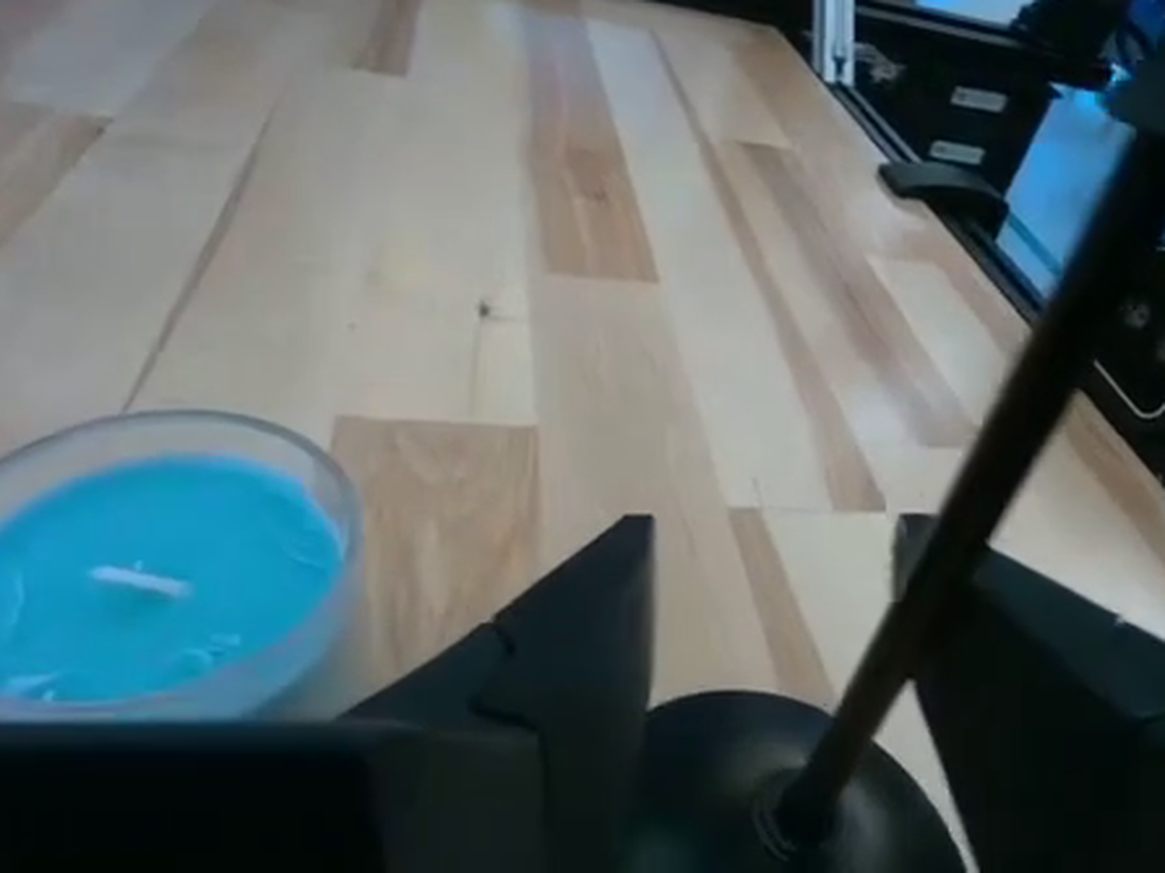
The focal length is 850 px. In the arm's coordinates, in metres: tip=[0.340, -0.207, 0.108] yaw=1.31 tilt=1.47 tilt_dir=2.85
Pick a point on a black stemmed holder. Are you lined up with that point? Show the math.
Black stemmed holder: at (759, 746)
Going straight down, the gripper lands at: (684, 811)
Error right in the picture ≈ 0.012 m
Error up in the picture ≈ 0.013 m
Picture right, in the arm's axes = (cos(yaw), sin(yaw)) = (cos(1.31), sin(1.31)) = (0.258, 0.966)
Picture up, in the arm's axes = (-sin(yaw), cos(yaw)) = (-0.966, 0.258)
Move = error right × picture right + error up × picture up = 0.012 × (0.258, 0.966) + 0.013 × (-0.966, 0.258) = (-0.009, 0.015) m
Goal = tip + move = (0.340, -0.207) + (-0.009, 0.015) = (0.331, -0.192) m
Distance to move = √((-0.009)² + 0.015²) = 0.017 m
Lined up (within 0.02 m)? 0.017 < 0.02, so yes
